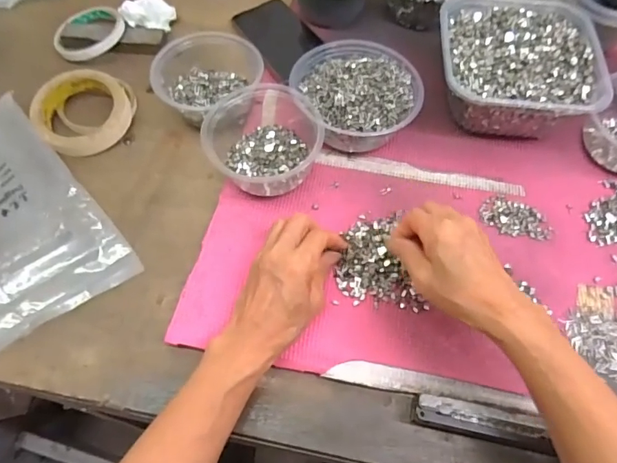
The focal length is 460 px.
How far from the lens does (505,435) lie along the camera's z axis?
1.173 feet

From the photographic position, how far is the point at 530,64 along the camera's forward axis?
18.87 inches

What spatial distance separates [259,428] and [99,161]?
1.058 feet

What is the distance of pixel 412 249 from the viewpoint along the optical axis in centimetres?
37.6

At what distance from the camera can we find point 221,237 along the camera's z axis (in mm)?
455

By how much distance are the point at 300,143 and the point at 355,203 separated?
86 mm

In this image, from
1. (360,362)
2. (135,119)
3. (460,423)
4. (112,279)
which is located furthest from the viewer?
(135,119)

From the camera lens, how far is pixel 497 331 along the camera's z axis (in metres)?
0.312

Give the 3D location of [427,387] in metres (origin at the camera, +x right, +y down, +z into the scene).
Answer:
(0.103, 0.134, 0.387)

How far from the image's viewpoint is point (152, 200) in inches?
19.10

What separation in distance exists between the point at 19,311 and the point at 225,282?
181 millimetres

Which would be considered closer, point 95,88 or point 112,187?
point 112,187

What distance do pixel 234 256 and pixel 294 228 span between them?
7.4 cm

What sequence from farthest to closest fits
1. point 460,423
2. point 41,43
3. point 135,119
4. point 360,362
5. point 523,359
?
point 41,43 > point 135,119 > point 360,362 > point 460,423 > point 523,359

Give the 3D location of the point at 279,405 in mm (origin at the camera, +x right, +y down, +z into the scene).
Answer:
(-24, 148, 390)

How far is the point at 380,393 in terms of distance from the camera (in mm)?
395

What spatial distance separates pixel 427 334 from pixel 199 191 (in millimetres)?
274

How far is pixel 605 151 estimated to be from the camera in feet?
1.621

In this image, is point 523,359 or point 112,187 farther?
point 112,187

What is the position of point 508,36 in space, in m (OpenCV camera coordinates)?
(0.229, -0.222, 0.512)

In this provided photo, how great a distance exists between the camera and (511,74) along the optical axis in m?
0.471

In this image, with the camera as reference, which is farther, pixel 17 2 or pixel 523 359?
pixel 17 2

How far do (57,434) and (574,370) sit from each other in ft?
3.394
